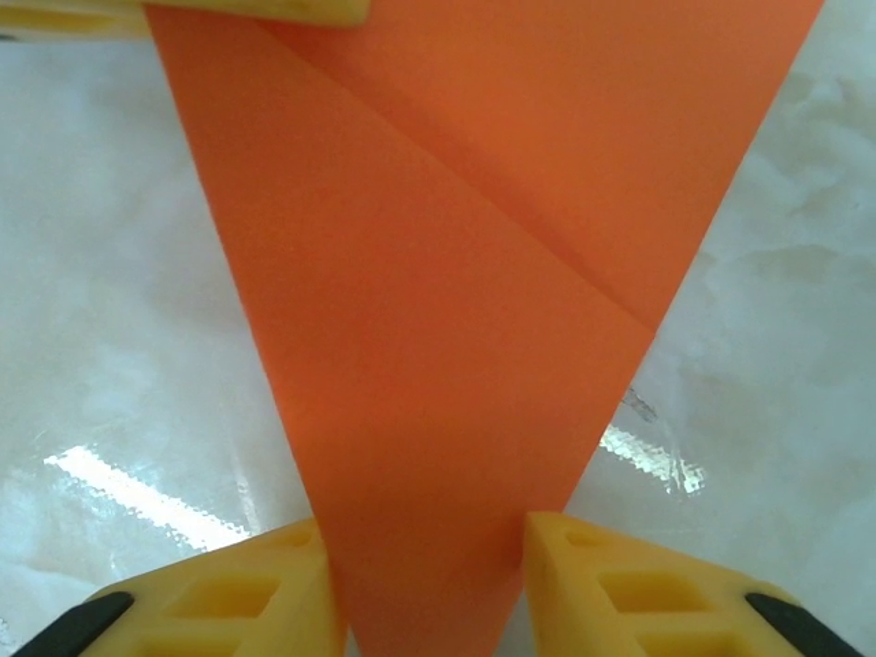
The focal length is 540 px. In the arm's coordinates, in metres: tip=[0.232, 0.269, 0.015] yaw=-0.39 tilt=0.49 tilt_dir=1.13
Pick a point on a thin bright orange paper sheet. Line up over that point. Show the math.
Thin bright orange paper sheet: at (397, 294)
Going straight down, the gripper lands at: (442, 537)
Error right in the picture ≈ -0.007 m
Error up in the picture ≈ 0.040 m
Picture right, in the arm's axes = (cos(yaw), sin(yaw)) = (cos(-0.39), sin(-0.39)) = (0.925, -0.380)
Picture up, in the arm's axes = (-sin(yaw), cos(yaw)) = (0.380, 0.925)
Move = error right * picture right + error up * picture up = -0.007 * (0.925, -0.380) + 0.040 * (0.380, 0.925) = (0.009, 0.040) m
New position = tip + move = (0.232, 0.269) + (0.009, 0.040) = (0.241, 0.309) m
Length of the move = sqrt(0.009^2 + 0.040^2) = 0.041 m
Lined up already (within 0.02 m)? 0.041 >= 0.02, so no
